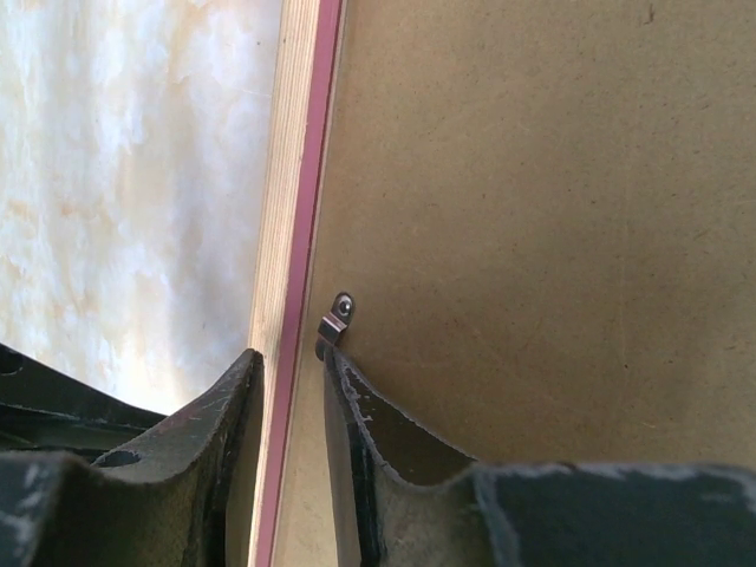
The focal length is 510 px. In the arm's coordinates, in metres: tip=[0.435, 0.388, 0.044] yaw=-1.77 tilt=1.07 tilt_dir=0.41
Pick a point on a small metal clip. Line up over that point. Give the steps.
Small metal clip: at (337, 321)
Spot straight below the gripper: (322, 351)
Error right in the image: about 0.007 m
Error up in the image: about 0.010 m
Image right, in the arm's axes = (cos(yaw), sin(yaw)) = (cos(-1.77), sin(-1.77)) = (-0.198, -0.980)
Image up, in the arm's axes = (-sin(yaw), cos(yaw)) = (0.980, -0.198)
Move = error right * image right + error up * image up = 0.007 * (-0.198, -0.980) + 0.010 * (0.980, -0.198) = (0.008, -0.009) m
Goal = tip + move = (0.435, 0.388) + (0.008, -0.009) = (0.443, 0.379) m
Length of the move = sqrt(0.008^2 + (-0.009)^2) = 0.012 m
Lined up to begin with (within 0.02 m)? 0.012 < 0.02, so yes
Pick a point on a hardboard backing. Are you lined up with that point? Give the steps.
Hardboard backing: at (562, 235)
Spot straight below the gripper: (322, 351)
Error right in the image: about 0.070 m
Error up in the image: about 0.034 m
Image right, in the arm's axes = (cos(yaw), sin(yaw)) = (cos(-1.77), sin(-1.77)) = (-0.198, -0.980)
Image up, in the arm's axes = (-sin(yaw), cos(yaw)) = (0.980, -0.198)
Move = error right * image right + error up * image up = 0.070 * (-0.198, -0.980) + 0.034 * (0.980, -0.198) = (0.019, -0.075) m
Goal = tip + move = (0.435, 0.388) + (0.019, -0.075) = (0.454, 0.313) m
Length of the move = sqrt(0.019^2 + (-0.075)^2) = 0.077 m
Lined up (within 0.02 m)? 0.077 >= 0.02, so no
